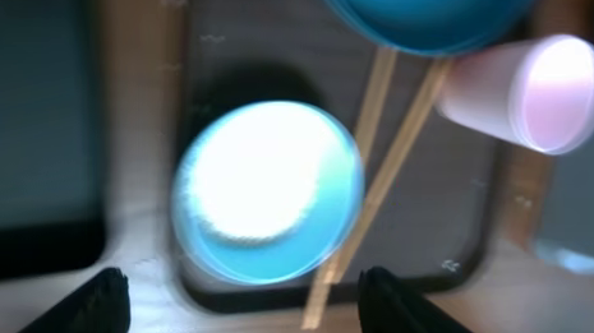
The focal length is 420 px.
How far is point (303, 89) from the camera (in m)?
0.309
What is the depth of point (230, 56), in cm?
28.8
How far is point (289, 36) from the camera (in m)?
0.298
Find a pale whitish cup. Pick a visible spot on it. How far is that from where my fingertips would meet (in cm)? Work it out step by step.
Where the fingertips would meet: at (236, 289), depth ≈ 9.5 cm
Pale whitish cup: at (525, 89), depth ≈ 25.7 cm
Forward = object depth - fingertip depth = 25.7 - 9.5 = 16.2 cm
Right of the fingertips ≈ 17.9 cm
Down from the fingertips ≈ -6.7 cm
Total distance = √(forward² + right² + down²) = √(16.2² + 17.9² + (-6.7)²) = 25.1 cm
